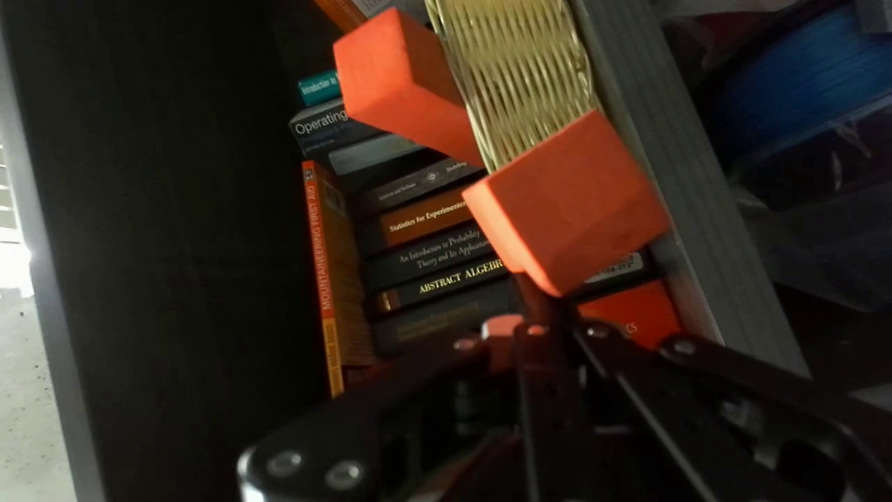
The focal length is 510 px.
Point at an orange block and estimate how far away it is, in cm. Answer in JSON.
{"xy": [398, 84], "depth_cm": 21.5}
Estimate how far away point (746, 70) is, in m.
0.360
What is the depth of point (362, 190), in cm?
48.3
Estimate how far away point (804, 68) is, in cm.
33.8
